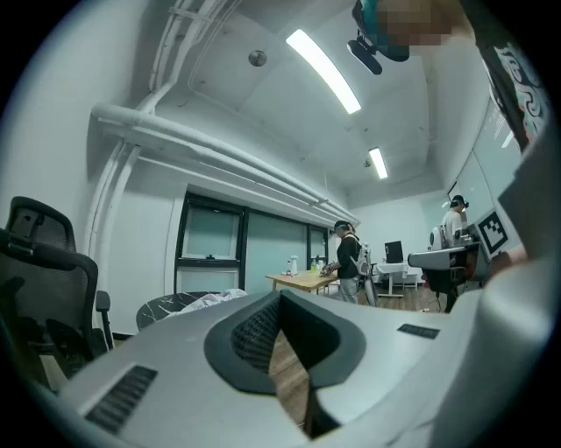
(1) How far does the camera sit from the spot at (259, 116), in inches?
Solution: Estimated at 74.0 in.
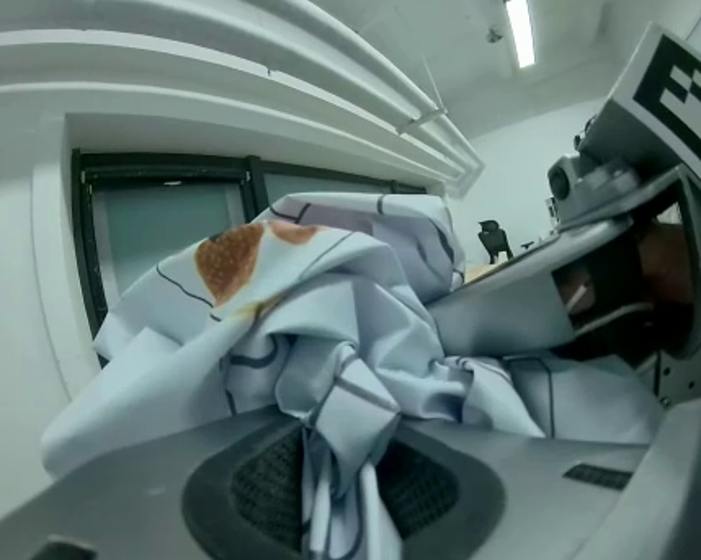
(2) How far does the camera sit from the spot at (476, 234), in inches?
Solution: Estimated at 140.8 in.
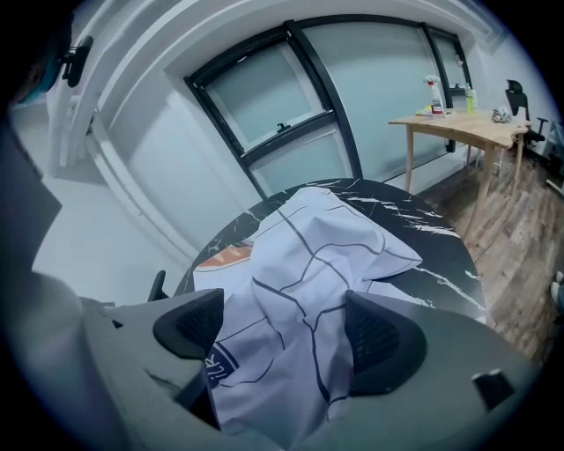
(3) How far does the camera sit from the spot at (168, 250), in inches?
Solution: Estimated at 36.6 in.
